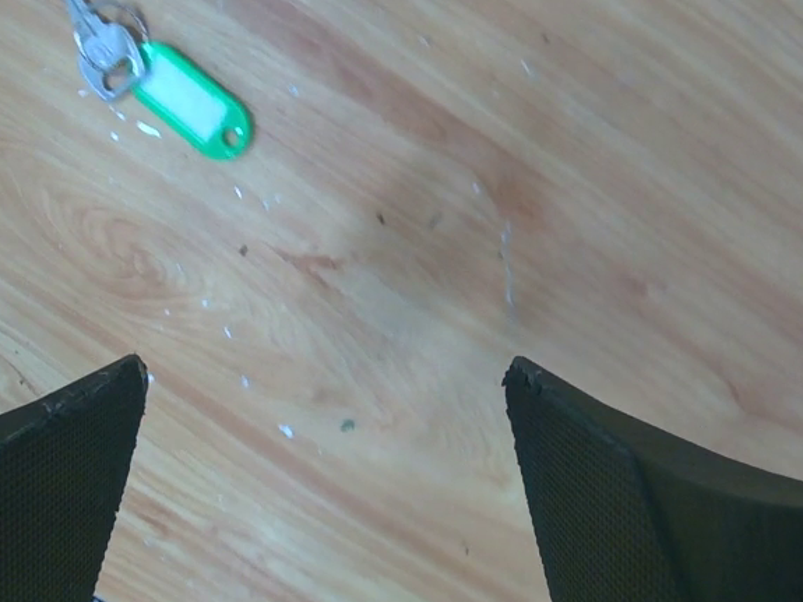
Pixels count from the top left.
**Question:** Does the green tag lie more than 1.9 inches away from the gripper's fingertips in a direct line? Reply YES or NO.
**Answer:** YES.

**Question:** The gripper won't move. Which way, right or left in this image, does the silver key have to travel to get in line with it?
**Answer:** right

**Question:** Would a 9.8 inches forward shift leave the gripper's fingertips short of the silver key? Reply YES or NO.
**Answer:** NO.

